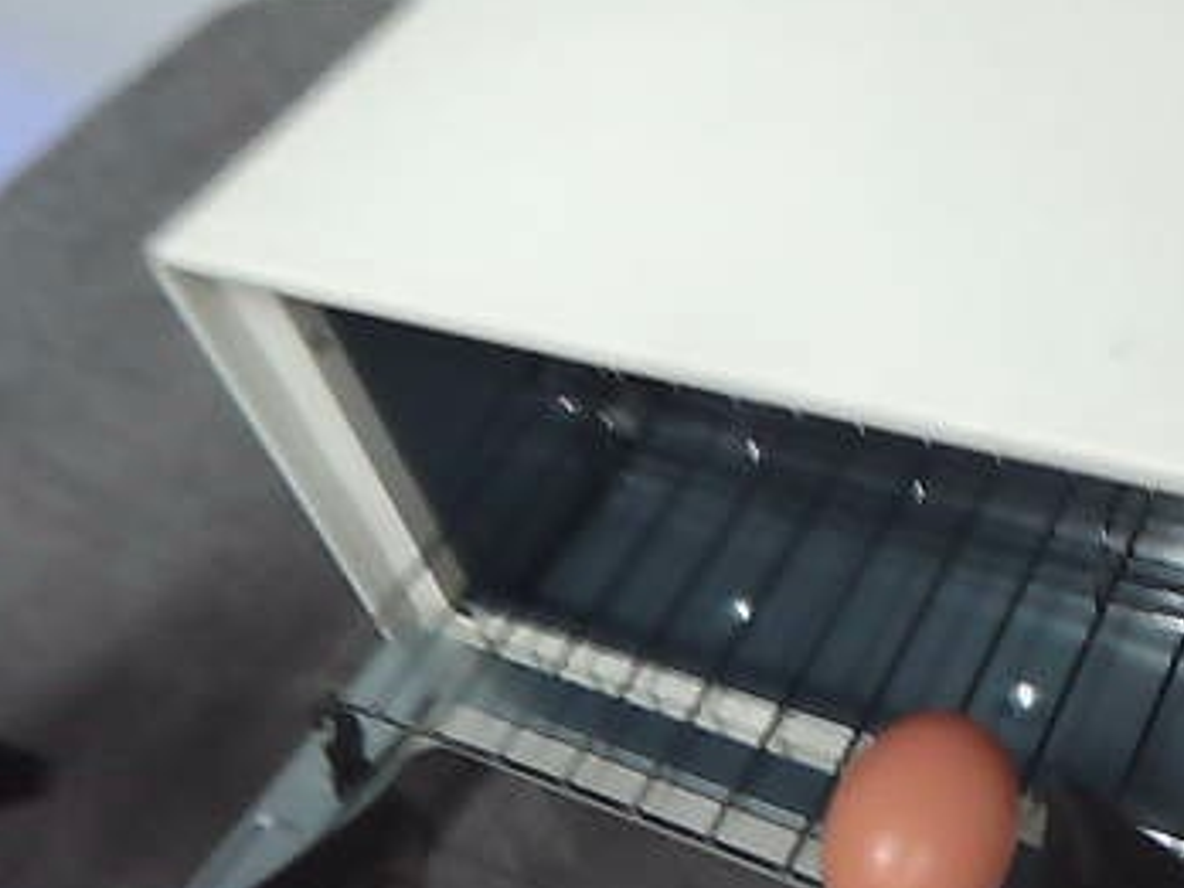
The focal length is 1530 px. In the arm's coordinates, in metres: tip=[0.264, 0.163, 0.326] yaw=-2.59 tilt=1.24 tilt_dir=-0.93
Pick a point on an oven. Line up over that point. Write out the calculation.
Oven: pixel (1076, 171)
Spot straight below the gripper: below the picture
Gap right in the picture ~ 0.057 m
Gap up in the picture ~ 0.232 m
Picture right, in the arm's axes = (cos(yaw), sin(yaw)) = (cos(-2.59), sin(-2.59)) = (-0.852, -0.524)
Picture up, in the arm's axes = (-sin(yaw), cos(yaw)) = (0.524, -0.852)
Move = gap right * picture right + gap up * picture up = 0.057 * (-0.852, -0.524) + 0.232 * (0.524, -0.852) = (0.073, -0.228) m
New position = tip + move = (0.264, 0.163) + (0.073, -0.228) = (0.337, -0.065) m
Length of the move = sqrt(0.073**2 + (-0.228)**2) = 0.239 m
Lined up to begin with (within 0.02 m)? 0.239 >= 0.02, so no
